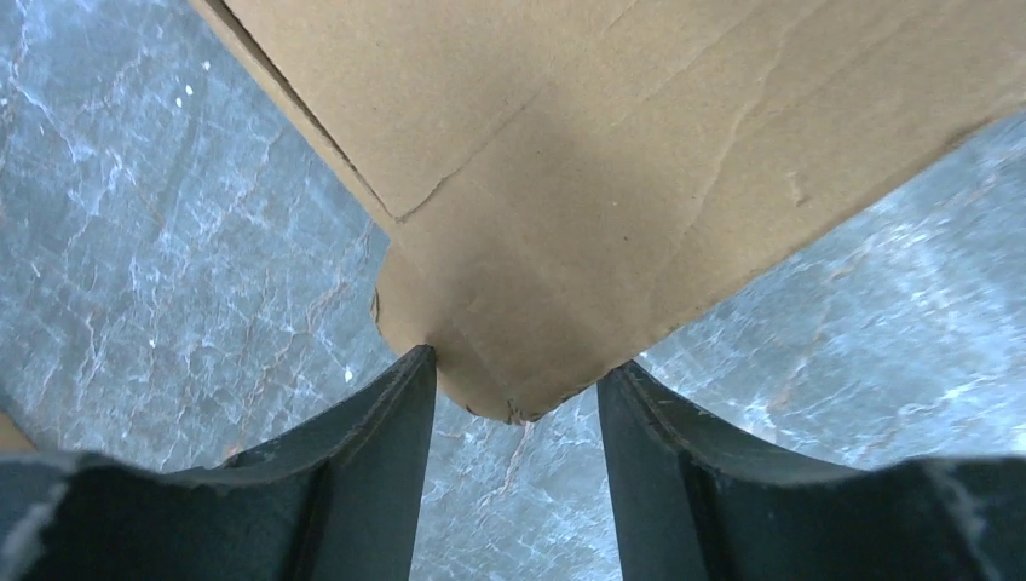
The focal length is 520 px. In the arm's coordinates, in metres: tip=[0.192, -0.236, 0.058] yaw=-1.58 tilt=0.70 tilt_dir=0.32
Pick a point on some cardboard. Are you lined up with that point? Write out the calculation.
Cardboard: pixel (597, 151)
Where the gripper would land if lowered vertically: (514, 357)
Error right in the image ≈ 0.024 m
Error up in the image ≈ 0.055 m
Image right, in the arm's axes = (cos(yaw), sin(yaw)) = (cos(-1.58), sin(-1.58)) = (-0.009, -1.000)
Image up, in the arm's axes = (-sin(yaw), cos(yaw)) = (1.000, -0.009)
Move = error right * image right + error up * image up = 0.024 * (-0.009, -1.000) + 0.055 * (1.000, -0.009) = (0.055, -0.024) m
Goal = tip + move = (0.192, -0.236) + (0.055, -0.024) = (0.247, -0.260) m
Distance to move = sqrt(0.055^2 + (-0.024)^2) = 0.060 m
Lined up (within 0.02 m)? 0.060 >= 0.02, so no
